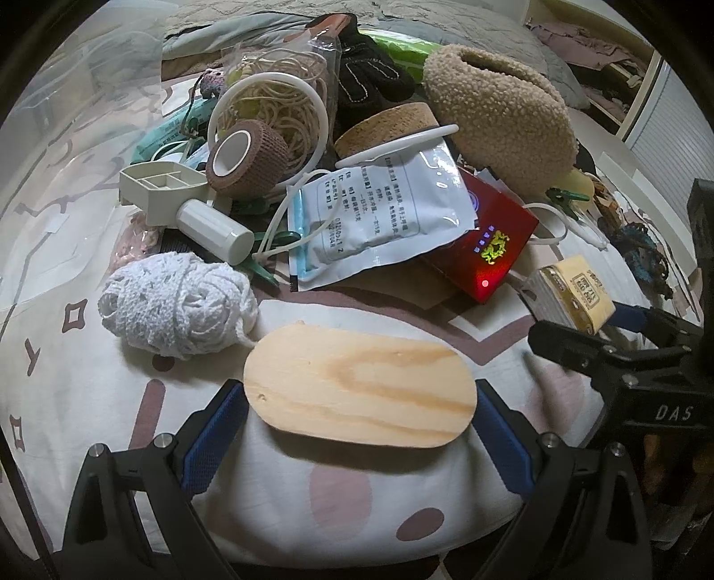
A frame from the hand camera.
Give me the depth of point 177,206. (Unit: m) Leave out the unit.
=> 0.116
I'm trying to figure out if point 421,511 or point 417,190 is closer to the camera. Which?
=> point 421,511
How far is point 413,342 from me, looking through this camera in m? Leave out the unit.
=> 0.105
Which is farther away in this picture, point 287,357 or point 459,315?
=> point 459,315
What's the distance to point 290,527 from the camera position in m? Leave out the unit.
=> 0.084
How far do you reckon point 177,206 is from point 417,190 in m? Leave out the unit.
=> 0.123
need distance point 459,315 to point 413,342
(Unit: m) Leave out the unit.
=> 0.045
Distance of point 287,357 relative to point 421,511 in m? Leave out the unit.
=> 0.088
